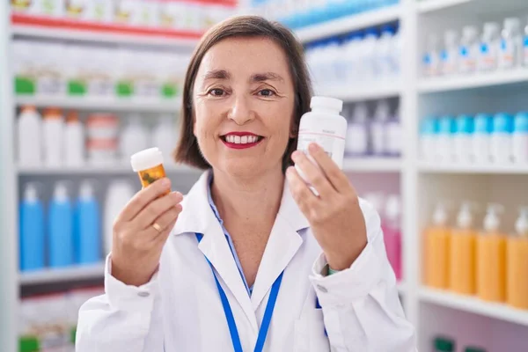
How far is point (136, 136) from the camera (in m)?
3.211
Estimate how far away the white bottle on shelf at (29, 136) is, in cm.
286.3
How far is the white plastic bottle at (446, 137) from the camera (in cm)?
238.7
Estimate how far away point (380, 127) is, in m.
2.838
